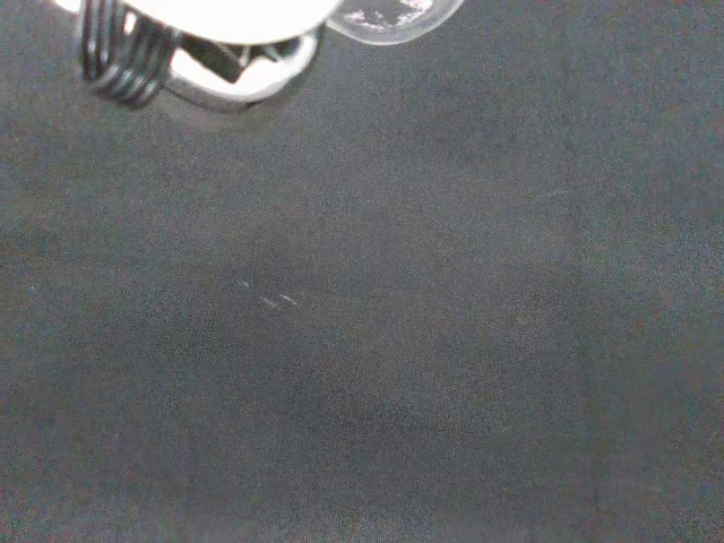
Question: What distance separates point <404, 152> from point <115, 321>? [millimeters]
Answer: 113mm

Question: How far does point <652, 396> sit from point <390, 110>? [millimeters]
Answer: 133mm

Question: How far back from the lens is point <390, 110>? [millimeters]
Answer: 253mm

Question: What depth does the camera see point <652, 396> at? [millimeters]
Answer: 226mm

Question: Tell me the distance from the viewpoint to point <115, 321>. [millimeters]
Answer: 212mm

